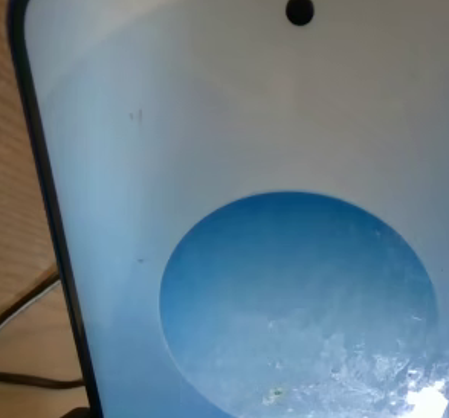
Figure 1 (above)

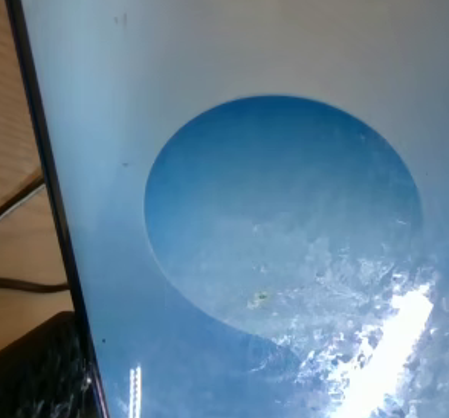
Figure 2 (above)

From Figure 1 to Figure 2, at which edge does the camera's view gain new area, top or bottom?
bottom

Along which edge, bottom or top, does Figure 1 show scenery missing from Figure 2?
top

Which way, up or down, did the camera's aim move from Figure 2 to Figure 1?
up

